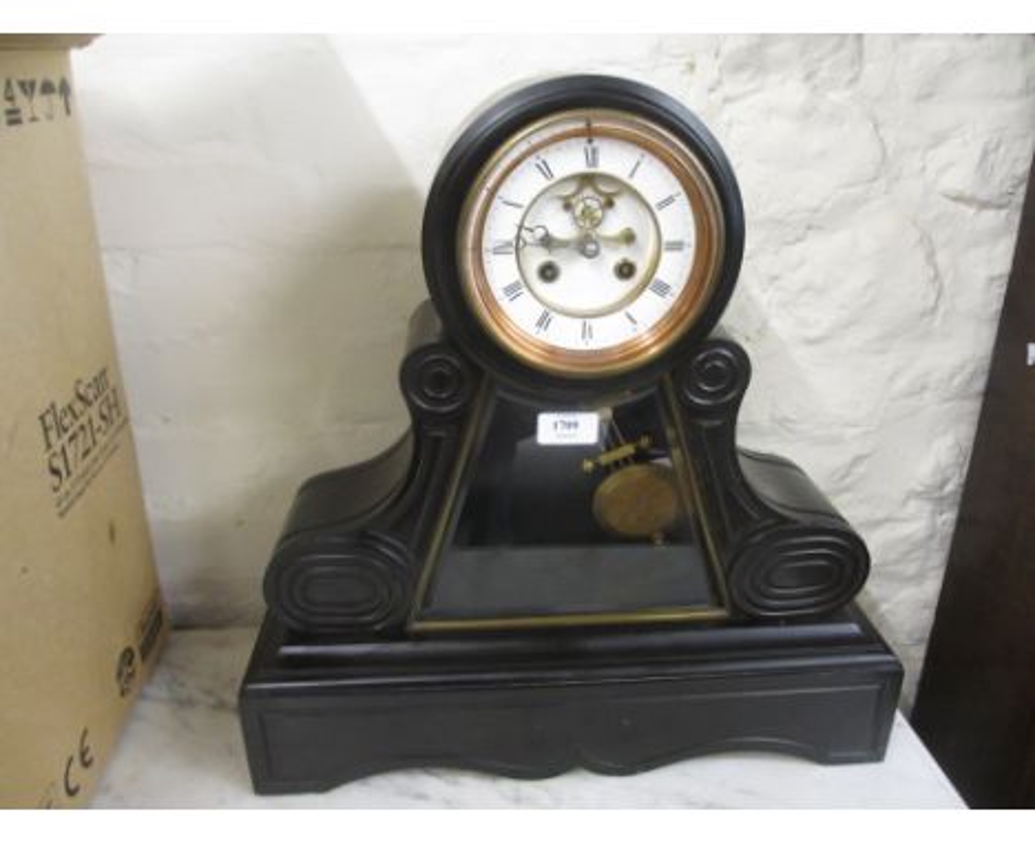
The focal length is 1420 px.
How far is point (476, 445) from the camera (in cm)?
90.5
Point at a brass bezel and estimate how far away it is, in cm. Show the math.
Position in the image: (675, 313)
Opposite edges: (498, 343), (691, 151)
Apparent span = sqrt((691 - 498)^2 + (343 - 151)^2) = 272 px
Physical span ≈ 16.6 cm
Depth = focal length * physical span / apparent span = 1420 * 16.6 / 272 = 86.7 cm
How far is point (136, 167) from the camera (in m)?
0.997
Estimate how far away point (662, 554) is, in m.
0.947
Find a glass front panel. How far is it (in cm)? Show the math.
Position in the image: (573, 527)
Opposite edges: (441, 556), (688, 503)
Apparent span = sqrt((688 - 441)^2 + (556 - 503)^2) = 253 px
Physical span ≈ 16.8 cm
Depth = focal length * physical span / apparent span = 1420 * 16.8 / 253 = 94.3 cm
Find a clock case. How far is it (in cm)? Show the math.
Position in the image: (567, 596)
Opposite edges: (262, 629), (832, 509)
Apparent span = sqrt((832 - 262)^2 + (629 - 509)^2) = 582 px
Physical span ≈ 38.3 cm
Depth = focal length * physical span / apparent span = 1420 * 38.3 / 582 = 93.4 cm
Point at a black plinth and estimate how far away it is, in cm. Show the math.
Position in the image: (565, 700)
Opposite edges: (242, 713), (896, 686)
Apparent span = sqrt((896 - 242)^2 + (713 - 686)^2) = 655 px
Physical span ≈ 43.2 cm
Depth = focal length * physical span / apparent span = 1420 * 43.2 / 655 = 93.7 cm
